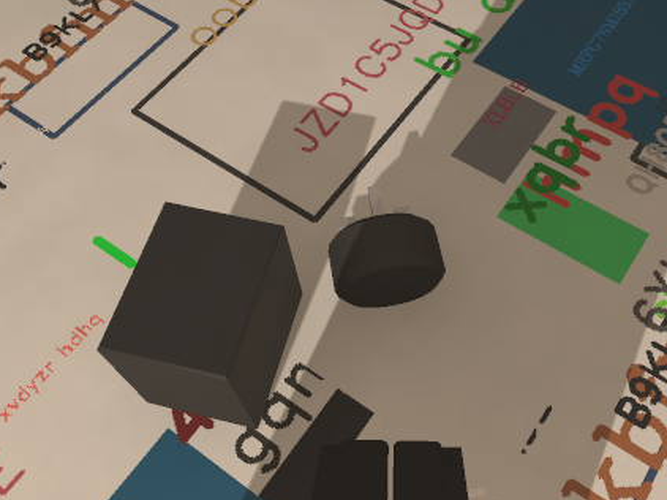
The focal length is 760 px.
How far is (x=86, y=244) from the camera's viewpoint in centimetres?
32.0

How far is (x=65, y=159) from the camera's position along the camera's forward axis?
1.122 feet

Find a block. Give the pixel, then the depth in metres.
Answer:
(206,314), 0.239 metres

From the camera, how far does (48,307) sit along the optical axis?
1.007ft

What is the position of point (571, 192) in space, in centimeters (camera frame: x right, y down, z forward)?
(10.0, -2.4, 31.2)

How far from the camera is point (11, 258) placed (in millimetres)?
319

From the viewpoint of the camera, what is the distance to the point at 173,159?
33.7cm

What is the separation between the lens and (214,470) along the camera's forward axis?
0.887ft

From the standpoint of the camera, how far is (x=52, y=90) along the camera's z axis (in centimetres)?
36.2

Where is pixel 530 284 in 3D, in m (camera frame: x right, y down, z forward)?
(0.078, 0.013, 0.294)

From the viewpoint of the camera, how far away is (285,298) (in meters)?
0.28

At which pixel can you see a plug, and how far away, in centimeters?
[384, 257], 26.2 centimeters
